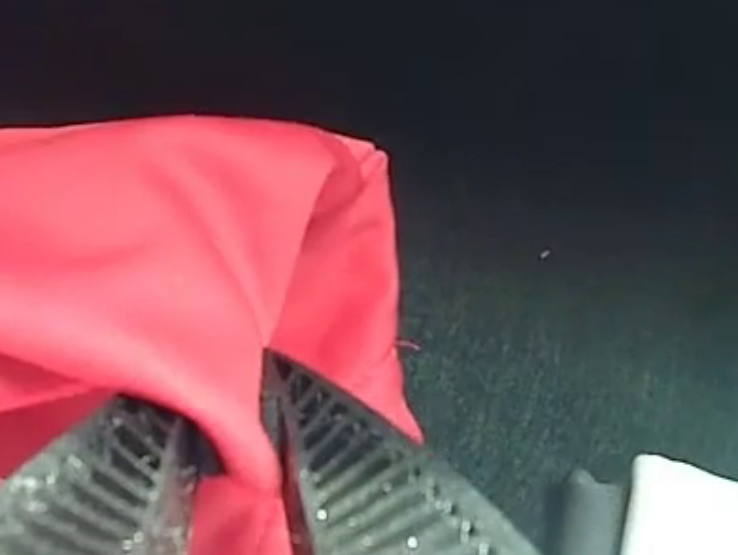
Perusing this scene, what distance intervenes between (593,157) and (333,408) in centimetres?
12.5

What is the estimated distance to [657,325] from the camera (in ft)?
0.689

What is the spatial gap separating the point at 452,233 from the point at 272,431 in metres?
0.094

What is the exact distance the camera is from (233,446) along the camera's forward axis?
11.8 cm

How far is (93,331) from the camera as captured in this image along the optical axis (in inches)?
4.72

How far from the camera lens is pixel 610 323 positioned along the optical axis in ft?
0.680

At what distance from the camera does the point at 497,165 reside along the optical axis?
210mm

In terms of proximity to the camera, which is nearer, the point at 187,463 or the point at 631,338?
the point at 187,463

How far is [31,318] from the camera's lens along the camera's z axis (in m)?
0.120

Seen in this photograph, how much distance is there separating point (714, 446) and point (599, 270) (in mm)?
46

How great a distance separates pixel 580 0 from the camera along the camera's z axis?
8.89 inches

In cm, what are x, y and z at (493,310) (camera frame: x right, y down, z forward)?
(2.8, 0.7, 20.1)

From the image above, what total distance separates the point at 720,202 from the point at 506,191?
0.055 metres

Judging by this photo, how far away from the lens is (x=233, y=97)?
0.197m

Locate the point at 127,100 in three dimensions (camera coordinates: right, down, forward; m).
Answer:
(-0.055, -0.040, 0.190)

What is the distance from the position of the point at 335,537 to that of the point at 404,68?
0.140 meters

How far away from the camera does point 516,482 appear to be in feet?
0.635

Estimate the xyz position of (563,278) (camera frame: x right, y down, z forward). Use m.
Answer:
(0.045, 0.000, 0.207)

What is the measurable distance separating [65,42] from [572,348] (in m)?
0.136

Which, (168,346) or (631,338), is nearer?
(168,346)
